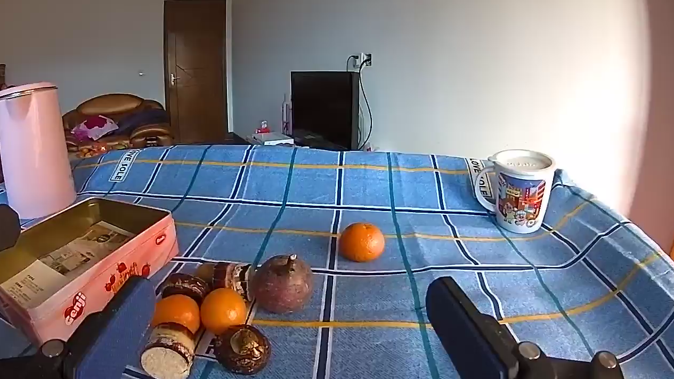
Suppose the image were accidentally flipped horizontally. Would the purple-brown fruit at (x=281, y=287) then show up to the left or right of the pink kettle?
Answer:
left
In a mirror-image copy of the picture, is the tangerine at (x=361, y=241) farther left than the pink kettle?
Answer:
yes
